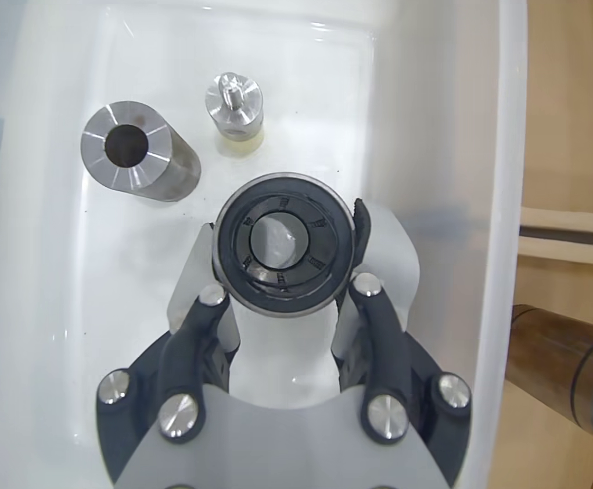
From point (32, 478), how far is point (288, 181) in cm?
24.9

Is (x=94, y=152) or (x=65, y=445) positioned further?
(x=65, y=445)

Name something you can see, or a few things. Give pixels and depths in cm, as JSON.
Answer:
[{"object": "linear bearing", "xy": [589, 375], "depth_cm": 11.7}, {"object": "small threaded stud", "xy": [236, 102], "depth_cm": 11.4}, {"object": "steel sleeve", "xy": [135, 155], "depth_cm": 12.0}]

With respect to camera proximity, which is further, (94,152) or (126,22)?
(126,22)

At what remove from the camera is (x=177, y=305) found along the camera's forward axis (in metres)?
0.090

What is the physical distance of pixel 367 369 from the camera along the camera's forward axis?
72 mm

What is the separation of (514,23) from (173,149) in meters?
0.128

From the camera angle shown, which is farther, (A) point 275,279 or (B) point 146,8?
(B) point 146,8

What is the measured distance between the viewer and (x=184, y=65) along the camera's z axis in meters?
0.157

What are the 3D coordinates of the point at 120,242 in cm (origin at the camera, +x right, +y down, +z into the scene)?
(-10.4, -0.1, 16.3)

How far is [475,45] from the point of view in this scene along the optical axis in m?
0.086

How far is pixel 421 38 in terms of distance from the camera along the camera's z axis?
0.120 metres

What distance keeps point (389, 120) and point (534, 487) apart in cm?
28.3

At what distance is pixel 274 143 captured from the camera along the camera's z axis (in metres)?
0.165

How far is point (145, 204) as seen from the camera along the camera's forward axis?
16.2 cm

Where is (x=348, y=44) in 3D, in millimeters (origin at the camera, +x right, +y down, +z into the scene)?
(32, -125, 162)

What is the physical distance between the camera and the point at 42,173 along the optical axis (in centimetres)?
15.4

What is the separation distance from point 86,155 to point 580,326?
253 millimetres
